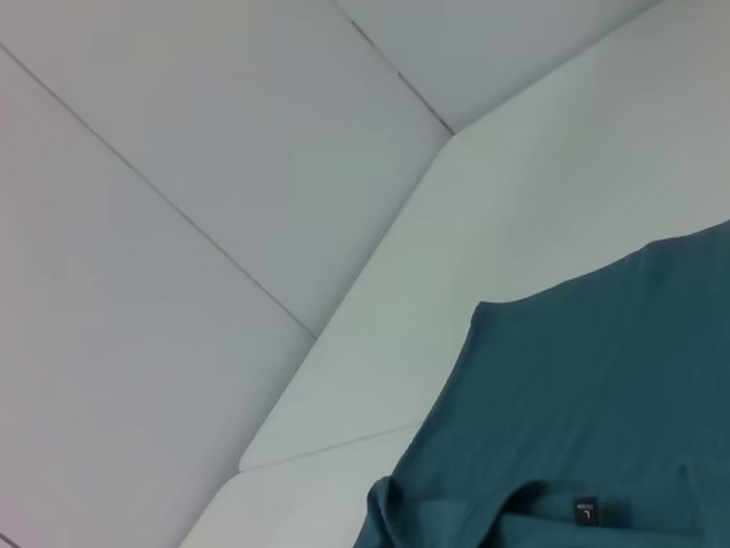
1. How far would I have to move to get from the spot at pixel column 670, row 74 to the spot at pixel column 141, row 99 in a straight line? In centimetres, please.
60.3 cm
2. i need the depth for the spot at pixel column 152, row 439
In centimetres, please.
104.2 cm
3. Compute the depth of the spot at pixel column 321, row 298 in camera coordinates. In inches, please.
47.4 in
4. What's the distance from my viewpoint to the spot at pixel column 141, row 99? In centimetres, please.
112.9 cm
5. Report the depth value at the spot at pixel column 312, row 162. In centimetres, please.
124.2 cm
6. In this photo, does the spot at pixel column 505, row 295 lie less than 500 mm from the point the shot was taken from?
no
